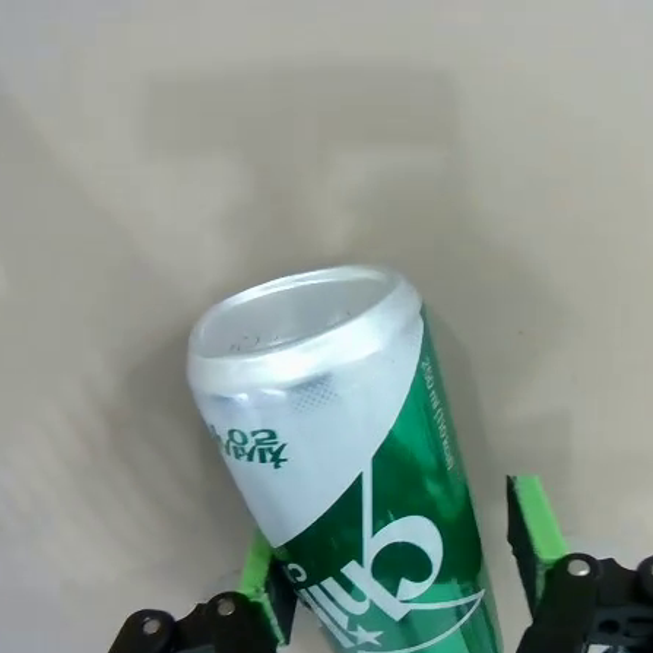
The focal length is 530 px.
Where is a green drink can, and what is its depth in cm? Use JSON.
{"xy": [317, 383], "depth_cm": 8.9}
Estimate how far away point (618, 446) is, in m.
0.17
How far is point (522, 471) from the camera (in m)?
0.17
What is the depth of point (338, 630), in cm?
11.6
